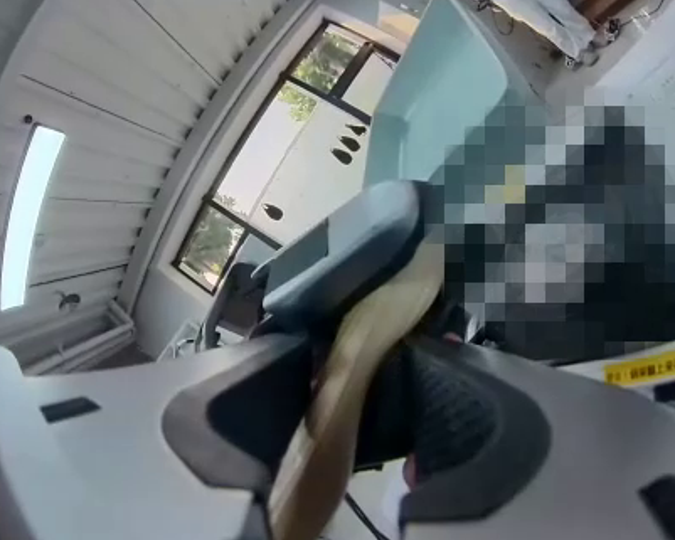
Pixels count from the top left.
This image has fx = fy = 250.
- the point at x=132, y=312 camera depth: 2.90m.
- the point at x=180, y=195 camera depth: 2.51m.
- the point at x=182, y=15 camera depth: 1.17m.
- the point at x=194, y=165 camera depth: 2.40m.
